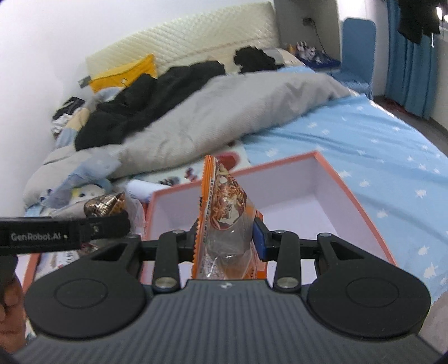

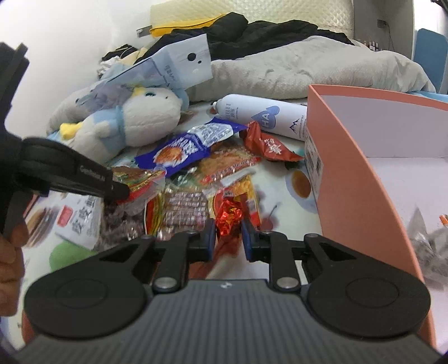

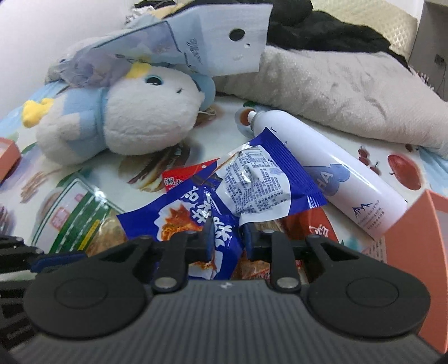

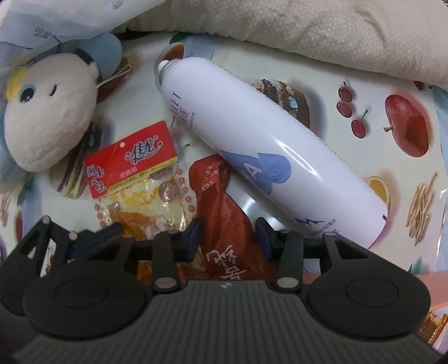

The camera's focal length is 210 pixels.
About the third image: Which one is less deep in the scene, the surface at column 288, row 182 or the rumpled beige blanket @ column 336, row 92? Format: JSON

{"result": "surface at column 288, row 182"}

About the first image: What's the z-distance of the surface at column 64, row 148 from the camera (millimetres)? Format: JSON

{"result_mm": 891}

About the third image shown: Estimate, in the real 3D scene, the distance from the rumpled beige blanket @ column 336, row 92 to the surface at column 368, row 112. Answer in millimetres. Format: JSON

{"result_mm": 68}

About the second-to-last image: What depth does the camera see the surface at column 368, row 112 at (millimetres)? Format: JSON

{"result_mm": 293}

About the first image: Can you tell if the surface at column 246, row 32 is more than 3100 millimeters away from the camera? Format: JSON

{"result": false}

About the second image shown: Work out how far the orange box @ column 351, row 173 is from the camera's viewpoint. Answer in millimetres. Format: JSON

{"result_mm": 126}

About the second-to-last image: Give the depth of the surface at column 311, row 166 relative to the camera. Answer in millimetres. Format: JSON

{"result_mm": 215}

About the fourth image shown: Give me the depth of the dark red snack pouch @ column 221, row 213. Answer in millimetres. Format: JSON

{"result_mm": 127}

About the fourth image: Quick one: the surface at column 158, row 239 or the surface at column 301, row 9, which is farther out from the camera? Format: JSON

{"result": "surface at column 301, row 9"}

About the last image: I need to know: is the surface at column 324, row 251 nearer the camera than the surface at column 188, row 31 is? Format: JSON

{"result": true}

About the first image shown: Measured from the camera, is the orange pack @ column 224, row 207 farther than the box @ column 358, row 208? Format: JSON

{"result": false}

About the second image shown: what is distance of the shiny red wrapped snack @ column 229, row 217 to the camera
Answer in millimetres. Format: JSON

{"result_mm": 125}

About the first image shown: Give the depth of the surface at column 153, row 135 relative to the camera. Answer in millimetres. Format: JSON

{"result_mm": 650}

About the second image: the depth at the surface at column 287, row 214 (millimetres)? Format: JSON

{"result_mm": 225}

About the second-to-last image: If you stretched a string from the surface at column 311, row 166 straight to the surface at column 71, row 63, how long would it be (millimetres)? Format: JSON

{"result_mm": 325}

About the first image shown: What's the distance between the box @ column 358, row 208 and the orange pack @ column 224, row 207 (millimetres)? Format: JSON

{"result_mm": 238}

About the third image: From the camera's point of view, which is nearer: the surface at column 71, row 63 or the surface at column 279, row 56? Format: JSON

{"result": "surface at column 71, row 63"}

